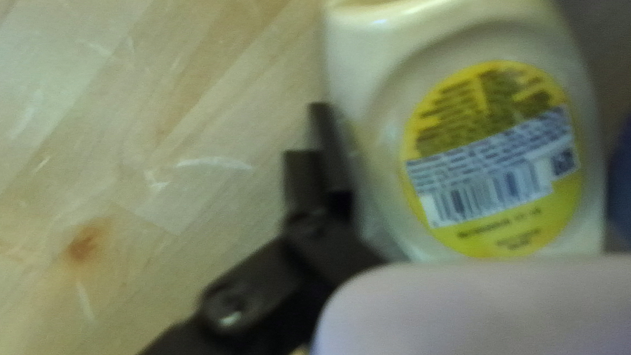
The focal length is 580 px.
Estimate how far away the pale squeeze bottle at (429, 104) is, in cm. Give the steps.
True span: about 5.8 cm
Opposite edges: (338, 119), (589, 80)
Apparent span = sqrt((589 - 338)^2 + (119 - 80)^2) = 254 px
Distance = focal length * true span / apparent span = 580 * 5.8 / 254 = 13.2 cm
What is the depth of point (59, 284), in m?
0.210
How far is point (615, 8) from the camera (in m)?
0.163
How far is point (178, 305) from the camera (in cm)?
22.1
